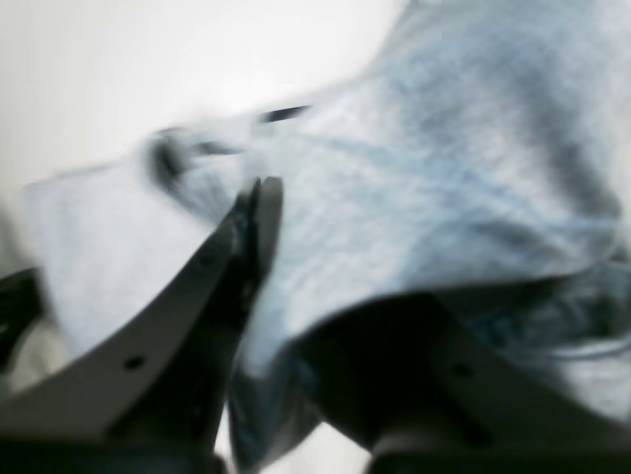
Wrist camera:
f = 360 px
Question: How far back from the lens is point (146, 373)? Roughly is fine.
Answer: About 53 mm.

Question: Checking: how far is point (12, 243) from my camera right now? Roughly is fine.
Answer: About 364 mm.

Question: Which sits in front relative to the camera, point (10, 263) or point (300, 33)?
Answer: Point (300, 33).

Question: How much is the distance from point (12, 243) to point (17, 70)? Roughly is fine.
Answer: About 176 mm.

Question: From where the camera stands, is point (6, 167) or point (219, 254) closer?
Answer: Point (219, 254).

Question: What's the camera depth reading for point (17, 70)? Roughly is fine.
Answer: About 310 mm.

Question: If you stretched a string from point (300, 33) straight to point (10, 263), how long would it be? Roughly is fine.
Answer: About 394 mm.

Question: Now find how far point (6, 167) is from point (219, 254). Roughly is fine.
Answer: About 397 mm.

